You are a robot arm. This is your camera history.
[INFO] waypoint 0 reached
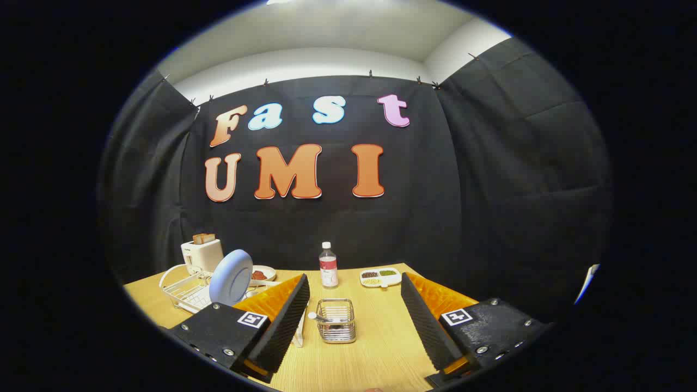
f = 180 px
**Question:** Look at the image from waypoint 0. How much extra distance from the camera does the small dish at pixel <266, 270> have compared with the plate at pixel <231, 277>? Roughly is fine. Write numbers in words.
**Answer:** Forty centimetres

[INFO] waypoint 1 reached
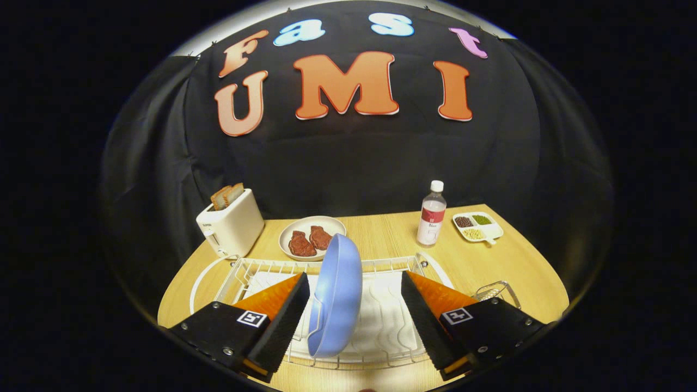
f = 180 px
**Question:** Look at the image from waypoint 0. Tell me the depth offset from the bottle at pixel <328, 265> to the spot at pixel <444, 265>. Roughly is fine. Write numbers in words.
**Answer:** Twenty-nine centimetres

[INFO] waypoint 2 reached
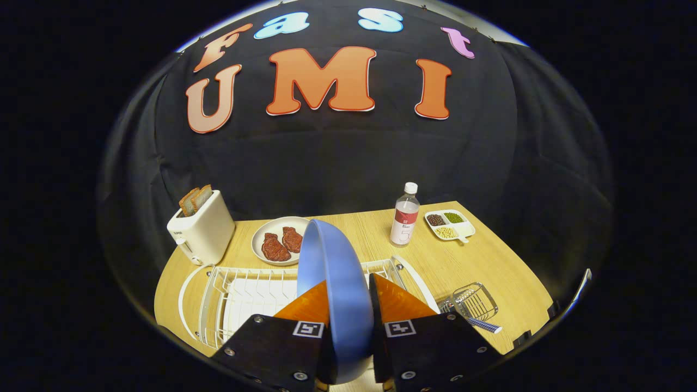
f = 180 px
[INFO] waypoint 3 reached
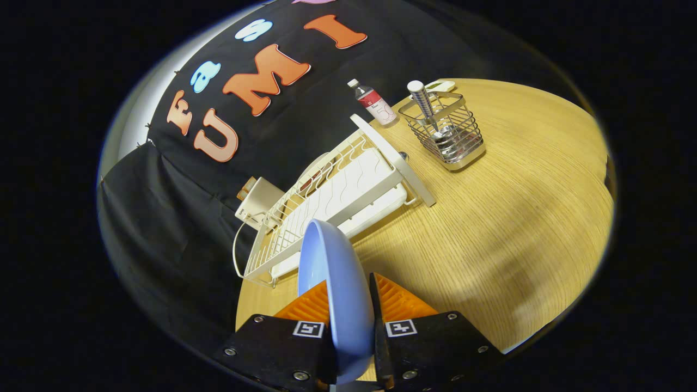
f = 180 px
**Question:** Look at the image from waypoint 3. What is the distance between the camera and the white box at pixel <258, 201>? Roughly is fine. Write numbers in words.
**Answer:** Fifty-six centimetres

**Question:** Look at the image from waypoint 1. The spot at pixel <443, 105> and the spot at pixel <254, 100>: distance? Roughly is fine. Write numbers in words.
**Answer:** Seventy-one centimetres

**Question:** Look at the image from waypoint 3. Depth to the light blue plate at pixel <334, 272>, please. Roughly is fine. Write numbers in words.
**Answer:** Ten centimetres

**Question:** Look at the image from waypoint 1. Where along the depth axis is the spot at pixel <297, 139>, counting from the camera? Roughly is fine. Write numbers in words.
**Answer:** Fifty-eight centimetres

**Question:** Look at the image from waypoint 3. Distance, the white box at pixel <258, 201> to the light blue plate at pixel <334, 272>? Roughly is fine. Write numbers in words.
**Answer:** Fifty-seven centimetres

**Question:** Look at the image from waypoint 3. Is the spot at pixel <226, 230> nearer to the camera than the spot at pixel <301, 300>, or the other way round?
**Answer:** The spot at pixel <301, 300>

